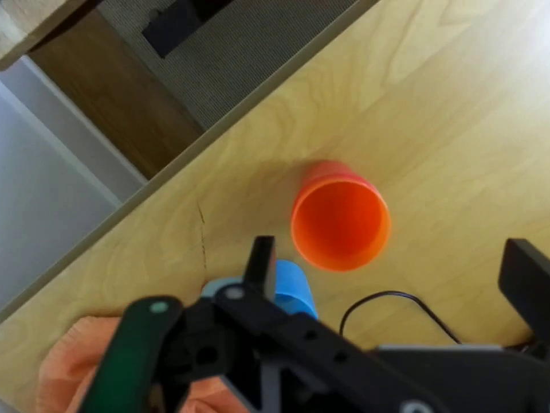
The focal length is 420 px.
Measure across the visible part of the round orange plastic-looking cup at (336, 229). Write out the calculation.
Actual size ≈ 8.0 cm
Endpoints: (320, 268), (360, 176)
Size in the image = √((360 − 320)² + (268 − 176)²) = 100 px
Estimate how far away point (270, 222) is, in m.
0.429
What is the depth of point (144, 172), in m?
1.210
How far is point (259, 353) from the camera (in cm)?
9.6
